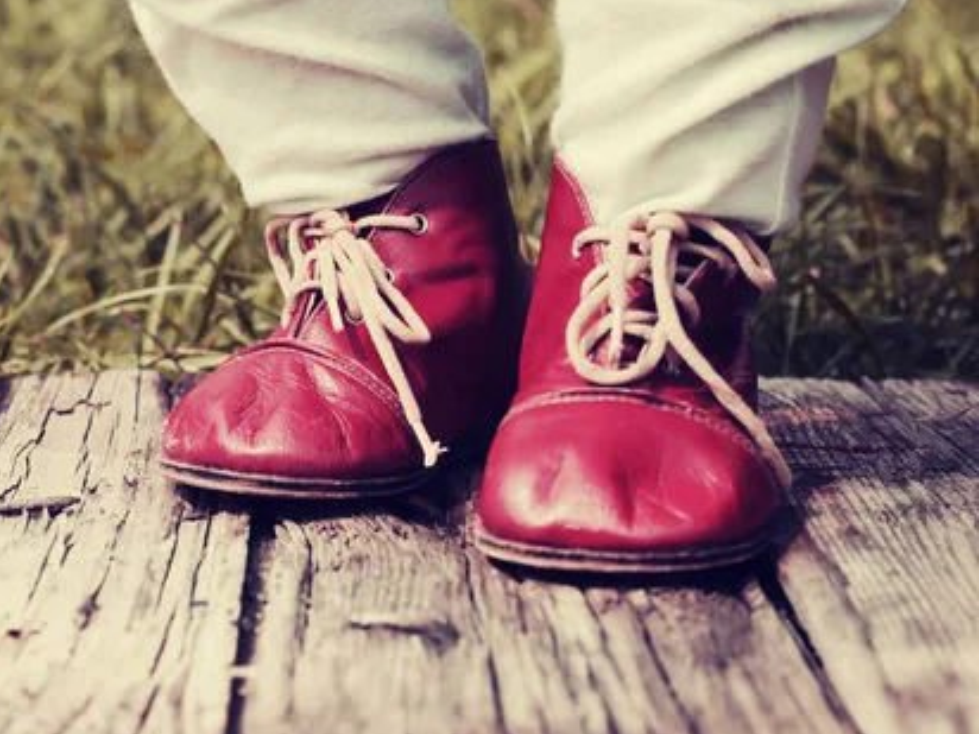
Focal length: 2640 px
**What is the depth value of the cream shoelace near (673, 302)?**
0.587 m

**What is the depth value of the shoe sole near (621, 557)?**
0.554 m

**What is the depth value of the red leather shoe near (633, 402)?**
0.585 m

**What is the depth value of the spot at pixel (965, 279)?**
0.781 m

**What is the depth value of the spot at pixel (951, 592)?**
0.548 m

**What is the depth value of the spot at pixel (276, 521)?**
0.602 m

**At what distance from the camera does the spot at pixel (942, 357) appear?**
0.772 m

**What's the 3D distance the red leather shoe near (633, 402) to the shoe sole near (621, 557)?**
0.045 m

